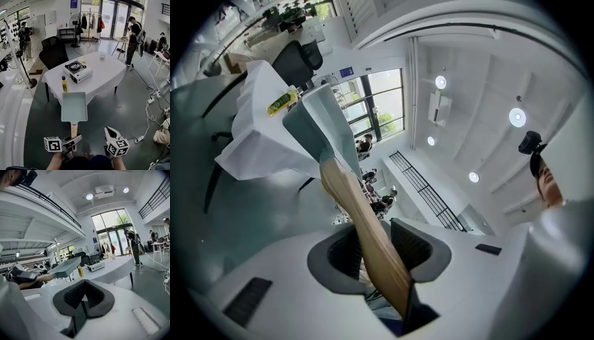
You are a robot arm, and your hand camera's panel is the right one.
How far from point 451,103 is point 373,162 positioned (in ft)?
15.524

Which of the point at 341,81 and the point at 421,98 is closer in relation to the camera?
the point at 341,81

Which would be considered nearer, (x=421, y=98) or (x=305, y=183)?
(x=305, y=183)

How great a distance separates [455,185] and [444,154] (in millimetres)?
1733

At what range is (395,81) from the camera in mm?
3442

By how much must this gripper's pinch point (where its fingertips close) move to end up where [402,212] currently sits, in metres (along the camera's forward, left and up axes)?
(5.589, -1.278, -2.527)

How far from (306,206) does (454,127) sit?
5361 mm

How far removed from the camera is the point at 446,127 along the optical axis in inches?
154.88

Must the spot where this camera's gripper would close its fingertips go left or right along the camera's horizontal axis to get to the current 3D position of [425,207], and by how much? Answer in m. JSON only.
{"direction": "right", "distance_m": 2.011}

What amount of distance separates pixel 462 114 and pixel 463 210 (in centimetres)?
421.7

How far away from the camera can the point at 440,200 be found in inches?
167.02

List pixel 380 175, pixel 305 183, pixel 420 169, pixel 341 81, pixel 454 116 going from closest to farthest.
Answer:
pixel 305 183 → pixel 341 81 → pixel 454 116 → pixel 420 169 → pixel 380 175

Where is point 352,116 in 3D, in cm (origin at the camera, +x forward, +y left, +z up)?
(383.1, 118.9, 222.1)

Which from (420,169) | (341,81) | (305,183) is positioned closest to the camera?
(305,183)

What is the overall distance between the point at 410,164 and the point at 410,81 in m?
4.078

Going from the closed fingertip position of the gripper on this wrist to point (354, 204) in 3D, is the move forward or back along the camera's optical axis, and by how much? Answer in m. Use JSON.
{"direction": "back", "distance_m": 0.023}

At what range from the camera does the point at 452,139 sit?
3992 millimetres

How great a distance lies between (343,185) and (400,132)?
5738 millimetres

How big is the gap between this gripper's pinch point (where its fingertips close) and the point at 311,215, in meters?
1.459

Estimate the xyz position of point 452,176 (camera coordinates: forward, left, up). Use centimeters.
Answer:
(481.0, -389.2, -37.6)

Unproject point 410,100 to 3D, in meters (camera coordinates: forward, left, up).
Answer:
(4.046, -1.405, 3.266)

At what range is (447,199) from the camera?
4183 mm

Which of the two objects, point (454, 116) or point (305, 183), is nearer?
point (305, 183)

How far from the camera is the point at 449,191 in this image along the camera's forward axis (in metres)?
4.357

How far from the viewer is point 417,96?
3622 mm

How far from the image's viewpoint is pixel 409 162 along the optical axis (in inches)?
220.92

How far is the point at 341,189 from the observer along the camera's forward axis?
9.1cm
